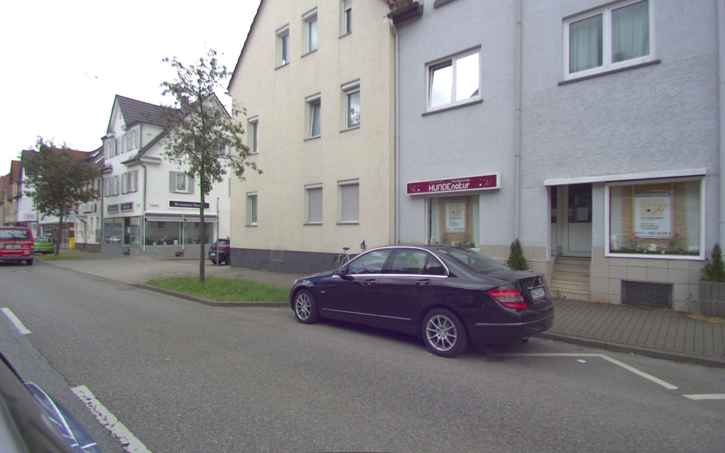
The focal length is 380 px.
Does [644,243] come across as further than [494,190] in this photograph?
No

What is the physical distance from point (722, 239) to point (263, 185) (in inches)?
515

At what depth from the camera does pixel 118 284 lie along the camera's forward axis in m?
11.2

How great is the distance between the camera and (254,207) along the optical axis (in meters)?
16.0

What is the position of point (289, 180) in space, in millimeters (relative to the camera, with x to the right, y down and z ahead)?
(-2446, -1596, 13748)

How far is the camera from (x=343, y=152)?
11.9 meters

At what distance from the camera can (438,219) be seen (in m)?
10.4

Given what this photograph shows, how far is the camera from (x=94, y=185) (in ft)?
102

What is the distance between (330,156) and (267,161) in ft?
11.5

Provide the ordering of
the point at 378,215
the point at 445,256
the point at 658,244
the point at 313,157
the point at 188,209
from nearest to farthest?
the point at 445,256
the point at 658,244
the point at 378,215
the point at 313,157
the point at 188,209

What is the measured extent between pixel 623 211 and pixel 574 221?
1567 mm

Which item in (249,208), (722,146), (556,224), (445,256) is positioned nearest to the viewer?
(445,256)

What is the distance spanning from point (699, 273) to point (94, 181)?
37102 millimetres

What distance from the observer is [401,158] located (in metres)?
10.8

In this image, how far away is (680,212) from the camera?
7.03m

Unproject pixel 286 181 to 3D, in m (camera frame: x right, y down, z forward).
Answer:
(-2.61, -1.57, 13.88)

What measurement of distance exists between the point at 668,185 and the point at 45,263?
25.4 m

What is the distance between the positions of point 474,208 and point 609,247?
3.08 meters

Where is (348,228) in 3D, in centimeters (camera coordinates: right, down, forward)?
(-27, 9, 1177)

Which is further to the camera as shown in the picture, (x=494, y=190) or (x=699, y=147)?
(x=494, y=190)

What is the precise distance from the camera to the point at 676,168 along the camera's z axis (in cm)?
677

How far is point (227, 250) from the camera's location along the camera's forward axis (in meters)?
18.6

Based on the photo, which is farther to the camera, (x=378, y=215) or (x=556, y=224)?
(x=378, y=215)
